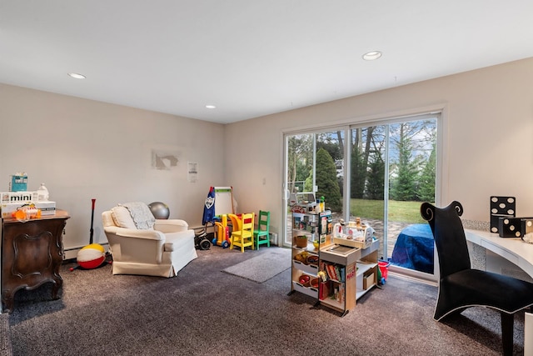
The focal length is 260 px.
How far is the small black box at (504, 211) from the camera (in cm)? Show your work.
Endpoints: (498, 196), (498, 233)
Real size ~ 36.1 cm
Apparent size = 233 - 196 = 37 px
Distance from the camera = focal length * real size / apparent size = 260 * 36.1 / 37 = 253.7 cm
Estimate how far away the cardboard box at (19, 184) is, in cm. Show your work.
Endpoints: (18, 173), (18, 191)
Real size ~ 20.0 cm
Apparent size = 191 - 173 = 18 px
Distance from the camera = focal length * real size / apparent size = 260 * 20.0 / 18 = 288.9 cm
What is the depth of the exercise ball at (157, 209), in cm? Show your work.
Endpoints: (149, 209), (169, 209)
Real size ~ 33.1 cm
Apparent size = 169 - 149 = 20 px
Distance from the camera = focal length * real size / apparent size = 260 * 33.1 / 20 = 430.3 cm
